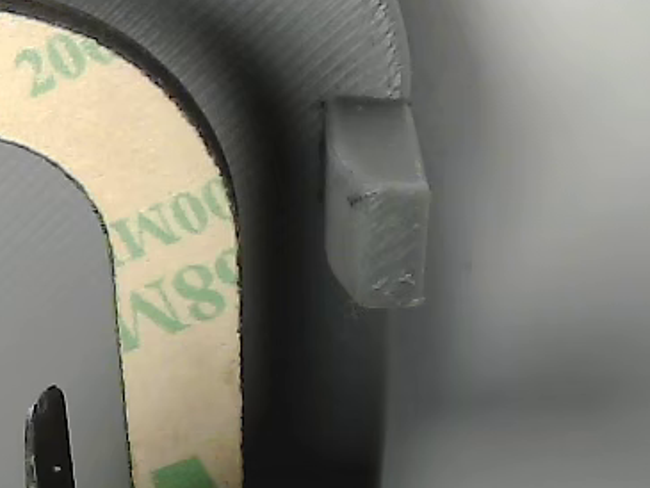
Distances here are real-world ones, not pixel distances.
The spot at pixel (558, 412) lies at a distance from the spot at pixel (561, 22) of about 7 cm.
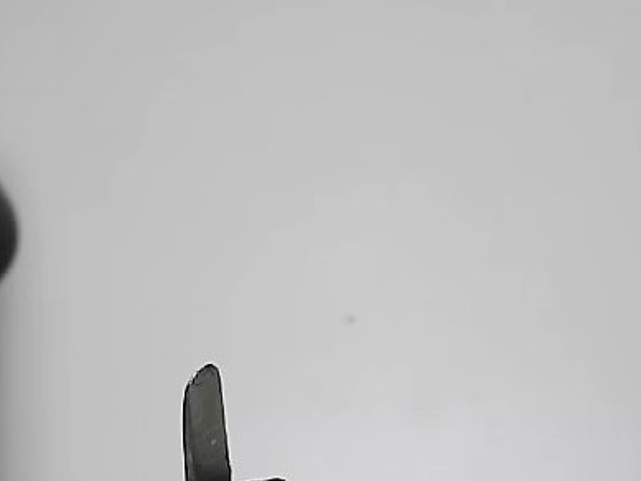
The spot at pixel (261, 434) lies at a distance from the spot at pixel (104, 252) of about 7 cm.
